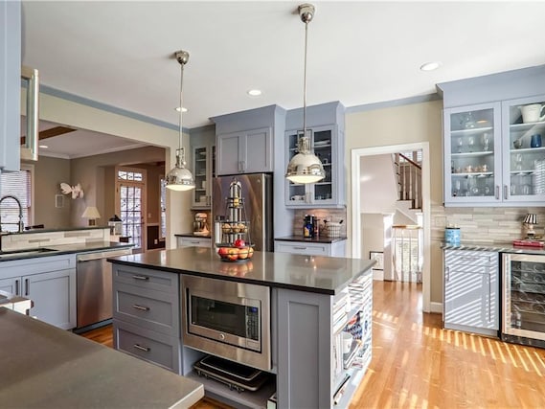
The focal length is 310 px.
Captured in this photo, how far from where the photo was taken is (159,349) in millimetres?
2275

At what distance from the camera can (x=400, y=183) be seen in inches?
252

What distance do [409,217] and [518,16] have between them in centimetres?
405

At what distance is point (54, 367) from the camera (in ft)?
2.62

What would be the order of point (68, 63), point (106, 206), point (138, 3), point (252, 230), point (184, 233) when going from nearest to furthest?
point (138, 3), point (68, 63), point (252, 230), point (184, 233), point (106, 206)

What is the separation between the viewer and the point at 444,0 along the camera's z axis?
2.04 meters

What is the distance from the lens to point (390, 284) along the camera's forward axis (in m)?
5.18

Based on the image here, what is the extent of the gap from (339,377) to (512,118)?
3.13 metres

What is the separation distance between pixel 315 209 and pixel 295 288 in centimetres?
290

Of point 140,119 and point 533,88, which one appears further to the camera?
point 140,119

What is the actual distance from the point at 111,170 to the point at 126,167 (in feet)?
1.20

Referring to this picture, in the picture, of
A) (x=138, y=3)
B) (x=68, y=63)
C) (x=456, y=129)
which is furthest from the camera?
(x=456, y=129)

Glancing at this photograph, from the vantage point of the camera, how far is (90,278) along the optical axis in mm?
3291

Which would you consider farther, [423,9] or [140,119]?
[140,119]

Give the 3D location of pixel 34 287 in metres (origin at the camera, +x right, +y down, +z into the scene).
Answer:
(-2.15, 0.75, 2.85)

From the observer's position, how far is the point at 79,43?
8.32 ft

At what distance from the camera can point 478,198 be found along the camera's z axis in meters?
3.28

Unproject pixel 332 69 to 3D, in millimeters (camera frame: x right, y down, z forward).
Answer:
(587, -1310, 3029)

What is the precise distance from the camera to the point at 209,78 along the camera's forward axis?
3.22 metres

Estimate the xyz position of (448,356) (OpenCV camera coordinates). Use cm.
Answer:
(150, 130, 265)

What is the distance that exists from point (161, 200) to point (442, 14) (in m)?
7.62

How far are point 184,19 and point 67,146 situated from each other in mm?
5745
